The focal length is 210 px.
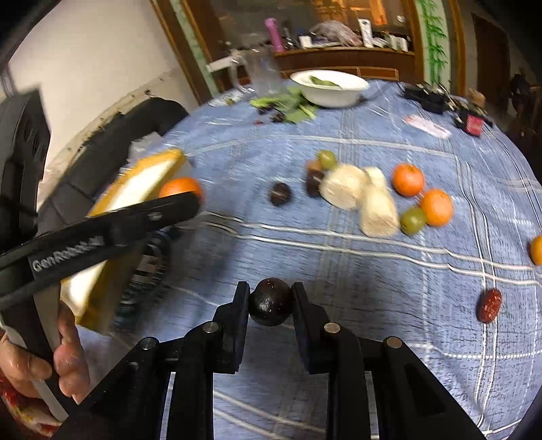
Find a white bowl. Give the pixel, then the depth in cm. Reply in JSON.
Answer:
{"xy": [330, 89], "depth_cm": 28.5}

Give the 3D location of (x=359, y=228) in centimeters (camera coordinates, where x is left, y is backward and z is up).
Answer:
(-8.2, -17.4, 0.5)

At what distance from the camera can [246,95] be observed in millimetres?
534

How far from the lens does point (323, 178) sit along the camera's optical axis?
19.6 centimetres

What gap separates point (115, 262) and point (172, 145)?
32.3cm

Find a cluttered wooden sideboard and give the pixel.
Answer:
(342, 59)

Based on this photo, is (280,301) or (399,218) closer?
(280,301)

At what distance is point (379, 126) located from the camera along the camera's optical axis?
26.1 centimetres

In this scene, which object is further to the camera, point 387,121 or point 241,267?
point 387,121

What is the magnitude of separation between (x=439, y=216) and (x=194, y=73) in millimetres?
1718

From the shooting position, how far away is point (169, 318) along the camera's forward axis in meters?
0.17

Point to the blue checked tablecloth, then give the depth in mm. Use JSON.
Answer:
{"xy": [339, 257], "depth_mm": 163}

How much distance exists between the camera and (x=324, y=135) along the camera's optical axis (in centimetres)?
25.7

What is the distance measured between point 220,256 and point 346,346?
0.15 m

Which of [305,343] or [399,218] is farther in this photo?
[399,218]

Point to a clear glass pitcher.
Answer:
(263, 73)

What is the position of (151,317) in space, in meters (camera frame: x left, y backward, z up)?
(0.115, -0.170, -0.084)

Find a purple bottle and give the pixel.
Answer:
(273, 34)

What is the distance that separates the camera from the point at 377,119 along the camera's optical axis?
27.9 centimetres

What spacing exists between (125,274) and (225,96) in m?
0.63

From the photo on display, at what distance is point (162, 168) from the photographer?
32.9 centimetres

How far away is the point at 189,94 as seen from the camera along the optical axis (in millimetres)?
1410
